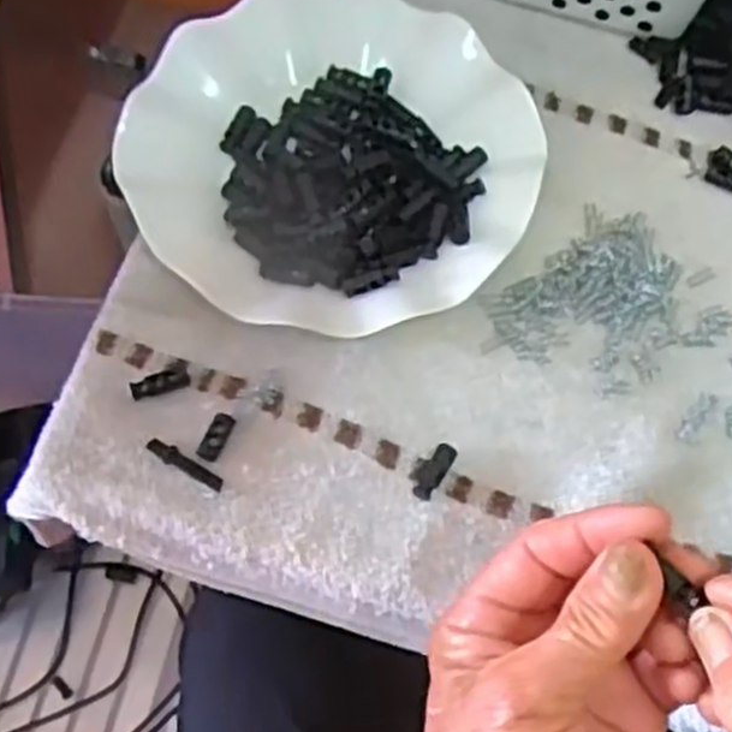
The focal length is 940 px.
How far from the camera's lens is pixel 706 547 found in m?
0.382

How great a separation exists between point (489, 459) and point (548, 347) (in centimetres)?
5.9

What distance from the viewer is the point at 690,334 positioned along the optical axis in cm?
42.0

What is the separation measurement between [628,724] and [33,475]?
0.818 feet

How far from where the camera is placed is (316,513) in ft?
1.255

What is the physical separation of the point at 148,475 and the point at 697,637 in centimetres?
22.3

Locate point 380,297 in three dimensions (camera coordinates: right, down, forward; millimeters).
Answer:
(6, -29, 404)

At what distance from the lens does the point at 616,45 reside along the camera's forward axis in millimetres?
481

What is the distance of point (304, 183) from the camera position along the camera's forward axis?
1.346ft

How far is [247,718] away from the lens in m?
0.404

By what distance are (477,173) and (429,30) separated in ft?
0.274

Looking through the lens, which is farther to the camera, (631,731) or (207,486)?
(207,486)

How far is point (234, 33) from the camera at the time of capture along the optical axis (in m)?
0.458

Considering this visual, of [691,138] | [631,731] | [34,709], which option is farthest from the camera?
[34,709]

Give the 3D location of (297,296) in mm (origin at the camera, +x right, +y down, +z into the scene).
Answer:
(-30, -30, 407)

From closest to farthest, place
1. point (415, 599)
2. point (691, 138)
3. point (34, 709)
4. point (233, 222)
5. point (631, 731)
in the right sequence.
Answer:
1. point (631, 731)
2. point (415, 599)
3. point (233, 222)
4. point (691, 138)
5. point (34, 709)

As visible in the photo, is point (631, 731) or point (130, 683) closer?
point (631, 731)

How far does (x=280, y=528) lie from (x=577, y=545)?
5.30 inches

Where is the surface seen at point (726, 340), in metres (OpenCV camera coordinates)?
(0.163, -0.011, 0.420)

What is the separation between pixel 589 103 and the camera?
18.51 inches

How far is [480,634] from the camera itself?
298mm

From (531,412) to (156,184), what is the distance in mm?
194
